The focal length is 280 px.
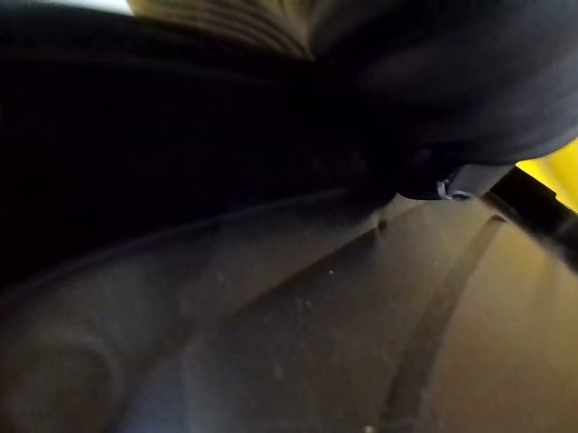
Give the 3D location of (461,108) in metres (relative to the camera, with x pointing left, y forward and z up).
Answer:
(-0.048, 0.082, 0.036)

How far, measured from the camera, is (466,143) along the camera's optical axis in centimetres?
9.4

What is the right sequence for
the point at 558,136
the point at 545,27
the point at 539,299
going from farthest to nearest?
the point at 539,299 → the point at 558,136 → the point at 545,27

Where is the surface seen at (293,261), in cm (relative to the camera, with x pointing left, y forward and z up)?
(0.1, 10.8, -1.1)

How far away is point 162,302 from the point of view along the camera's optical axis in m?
0.083

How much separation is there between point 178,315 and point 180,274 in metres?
0.013

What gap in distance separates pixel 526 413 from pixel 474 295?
48 mm

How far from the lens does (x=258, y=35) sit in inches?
3.51

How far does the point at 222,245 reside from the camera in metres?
0.100

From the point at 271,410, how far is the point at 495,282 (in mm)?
130

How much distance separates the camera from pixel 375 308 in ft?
0.362

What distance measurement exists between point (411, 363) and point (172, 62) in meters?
0.128

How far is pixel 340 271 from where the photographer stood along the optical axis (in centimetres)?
11.4

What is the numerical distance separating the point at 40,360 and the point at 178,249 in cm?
4.3

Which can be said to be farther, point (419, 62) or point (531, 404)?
point (531, 404)

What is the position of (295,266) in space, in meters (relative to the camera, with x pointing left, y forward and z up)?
(0.000, 0.107, -0.013)

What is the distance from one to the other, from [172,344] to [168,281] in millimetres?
19

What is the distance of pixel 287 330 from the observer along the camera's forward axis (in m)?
0.092

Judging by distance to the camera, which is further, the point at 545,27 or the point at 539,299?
the point at 539,299

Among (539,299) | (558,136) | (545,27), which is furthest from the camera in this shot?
(539,299)

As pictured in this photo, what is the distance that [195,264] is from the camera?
0.093 metres

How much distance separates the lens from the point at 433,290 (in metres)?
0.128

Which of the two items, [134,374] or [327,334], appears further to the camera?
[327,334]
